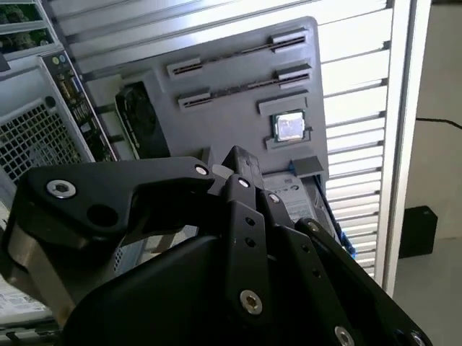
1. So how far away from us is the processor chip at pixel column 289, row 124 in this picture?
33.2 cm
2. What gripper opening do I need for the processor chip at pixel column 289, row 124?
3.4 cm
